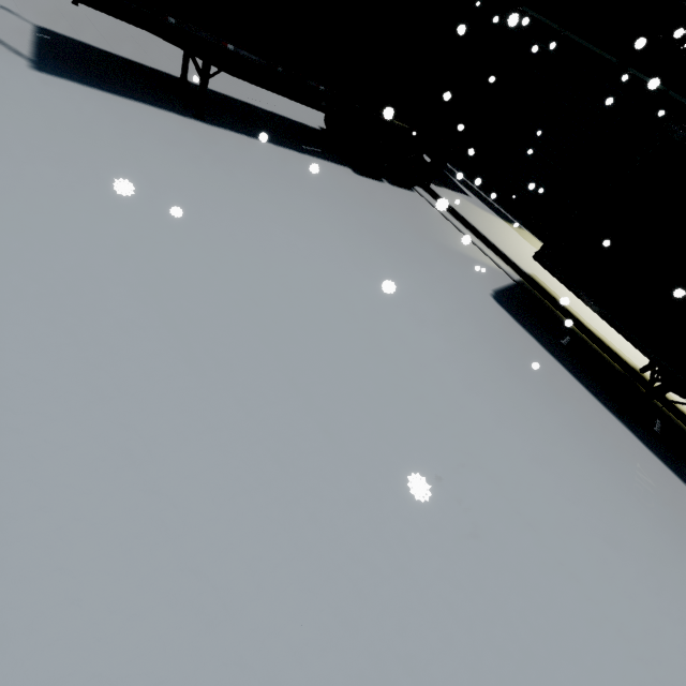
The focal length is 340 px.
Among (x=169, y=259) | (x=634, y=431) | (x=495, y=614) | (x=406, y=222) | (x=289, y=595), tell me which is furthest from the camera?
(x=406, y=222)

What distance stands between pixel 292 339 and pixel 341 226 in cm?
352

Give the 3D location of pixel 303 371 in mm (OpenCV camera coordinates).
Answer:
(-465, 337, 4074)

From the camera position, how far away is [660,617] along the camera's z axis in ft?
13.5

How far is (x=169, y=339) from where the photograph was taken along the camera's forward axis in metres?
3.54

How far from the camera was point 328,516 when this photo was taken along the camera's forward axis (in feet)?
10.2

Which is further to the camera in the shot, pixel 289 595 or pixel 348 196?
pixel 348 196

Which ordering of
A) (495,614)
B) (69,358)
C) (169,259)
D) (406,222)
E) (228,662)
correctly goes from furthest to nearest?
1. (406,222)
2. (169,259)
3. (495,614)
4. (69,358)
5. (228,662)

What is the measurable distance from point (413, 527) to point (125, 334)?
342 centimetres

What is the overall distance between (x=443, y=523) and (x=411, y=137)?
33.2 ft

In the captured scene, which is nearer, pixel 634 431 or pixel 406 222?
pixel 634 431

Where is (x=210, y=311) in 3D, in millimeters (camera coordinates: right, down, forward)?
(-1554, -371, 4027)

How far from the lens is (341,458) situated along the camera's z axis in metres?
3.56

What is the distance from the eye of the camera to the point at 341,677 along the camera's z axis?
244 centimetres

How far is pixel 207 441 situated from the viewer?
3.06 meters

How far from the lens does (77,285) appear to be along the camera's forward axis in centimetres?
346

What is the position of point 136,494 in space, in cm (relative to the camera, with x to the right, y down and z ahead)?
(-155, 114, 258)

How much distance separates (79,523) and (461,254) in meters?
8.98

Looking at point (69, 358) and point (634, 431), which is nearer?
point (69, 358)

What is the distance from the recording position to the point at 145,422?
2924mm

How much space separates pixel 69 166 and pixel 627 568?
892 cm

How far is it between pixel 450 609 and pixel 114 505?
2.95 meters

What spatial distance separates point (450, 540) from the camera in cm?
350
